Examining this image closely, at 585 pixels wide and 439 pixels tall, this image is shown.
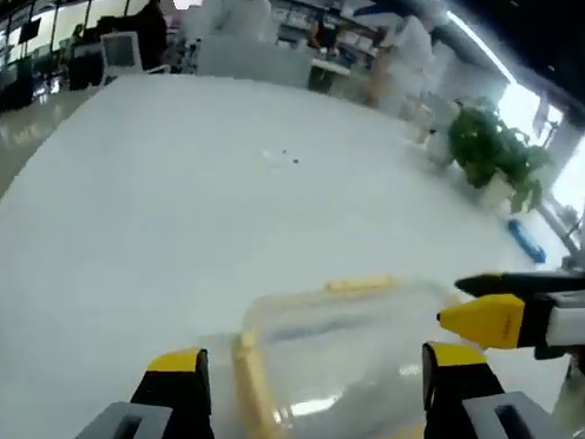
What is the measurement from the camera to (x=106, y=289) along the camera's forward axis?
17.0 cm

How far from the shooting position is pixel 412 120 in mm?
820

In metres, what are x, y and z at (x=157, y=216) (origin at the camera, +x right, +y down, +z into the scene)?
(-0.150, -0.005, 0.250)

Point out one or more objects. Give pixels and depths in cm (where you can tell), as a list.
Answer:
- yellow latches (248, 381)
- white table (144, 209): 25.1 cm
- clear plastic food container (339, 381)

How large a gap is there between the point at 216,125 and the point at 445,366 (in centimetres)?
49.6

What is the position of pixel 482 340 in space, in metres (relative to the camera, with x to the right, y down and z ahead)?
(0.103, 0.066, 0.095)

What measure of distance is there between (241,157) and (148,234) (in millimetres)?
202

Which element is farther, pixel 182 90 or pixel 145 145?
pixel 182 90

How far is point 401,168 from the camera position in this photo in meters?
0.564

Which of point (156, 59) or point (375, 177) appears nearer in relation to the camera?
point (375, 177)

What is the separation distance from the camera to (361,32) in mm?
3676

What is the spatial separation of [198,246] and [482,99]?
835 millimetres

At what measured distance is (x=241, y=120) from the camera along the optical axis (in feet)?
1.635

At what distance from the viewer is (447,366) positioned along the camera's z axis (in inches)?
2.85

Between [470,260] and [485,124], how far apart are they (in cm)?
40.6

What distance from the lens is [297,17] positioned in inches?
135.95

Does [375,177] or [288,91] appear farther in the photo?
[288,91]

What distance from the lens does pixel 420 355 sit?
0.205 meters
